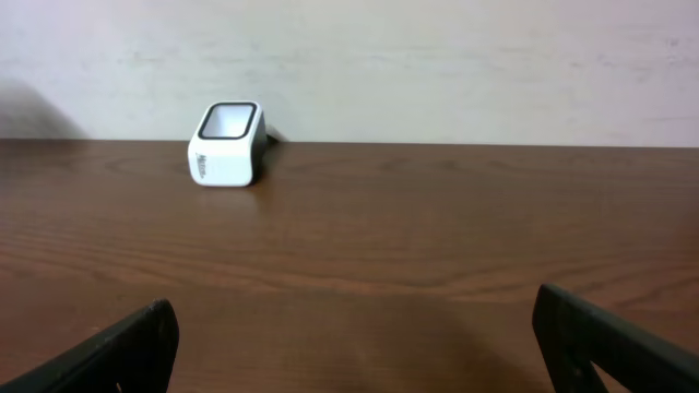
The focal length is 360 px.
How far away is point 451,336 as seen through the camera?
0.28m

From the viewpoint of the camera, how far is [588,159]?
21.04 inches

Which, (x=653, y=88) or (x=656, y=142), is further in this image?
(x=656, y=142)

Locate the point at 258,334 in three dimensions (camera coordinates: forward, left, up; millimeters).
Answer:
(284, 71, -112)

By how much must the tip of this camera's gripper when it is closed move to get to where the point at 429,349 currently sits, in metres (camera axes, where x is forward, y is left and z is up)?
(0.174, -0.064, -0.083)

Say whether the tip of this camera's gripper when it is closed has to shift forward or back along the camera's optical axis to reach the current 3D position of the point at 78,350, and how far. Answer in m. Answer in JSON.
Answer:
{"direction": "back", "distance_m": 0.029}

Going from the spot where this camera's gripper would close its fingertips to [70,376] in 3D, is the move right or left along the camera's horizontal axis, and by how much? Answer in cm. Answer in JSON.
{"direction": "left", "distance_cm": 4.7}

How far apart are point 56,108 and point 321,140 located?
487 mm

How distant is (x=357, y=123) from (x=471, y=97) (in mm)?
183

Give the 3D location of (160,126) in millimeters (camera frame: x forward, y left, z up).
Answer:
(631, 334, 124)

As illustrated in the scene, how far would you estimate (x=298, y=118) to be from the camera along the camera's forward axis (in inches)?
23.50

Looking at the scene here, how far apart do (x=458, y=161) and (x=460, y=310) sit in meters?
0.29

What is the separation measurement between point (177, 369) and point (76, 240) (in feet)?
0.78

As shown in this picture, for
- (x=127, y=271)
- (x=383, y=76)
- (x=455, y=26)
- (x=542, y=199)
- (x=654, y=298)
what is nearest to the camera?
(x=654, y=298)

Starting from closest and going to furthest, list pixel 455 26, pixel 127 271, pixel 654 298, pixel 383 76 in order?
pixel 654 298 < pixel 127 271 < pixel 455 26 < pixel 383 76

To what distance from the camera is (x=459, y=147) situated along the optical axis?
584mm

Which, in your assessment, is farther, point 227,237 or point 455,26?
point 455,26

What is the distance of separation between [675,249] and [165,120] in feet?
2.40

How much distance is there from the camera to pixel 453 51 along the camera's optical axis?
0.52 meters

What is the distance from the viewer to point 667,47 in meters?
0.49

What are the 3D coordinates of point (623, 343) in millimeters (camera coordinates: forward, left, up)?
(64, -51, -27)

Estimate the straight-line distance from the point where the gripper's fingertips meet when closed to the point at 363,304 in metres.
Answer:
0.22

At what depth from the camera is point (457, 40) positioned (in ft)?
1.67

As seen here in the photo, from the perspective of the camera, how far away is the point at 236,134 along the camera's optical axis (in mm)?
480

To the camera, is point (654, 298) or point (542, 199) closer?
point (654, 298)

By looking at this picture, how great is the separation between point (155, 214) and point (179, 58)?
0.28 metres

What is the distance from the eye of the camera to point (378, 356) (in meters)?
0.27
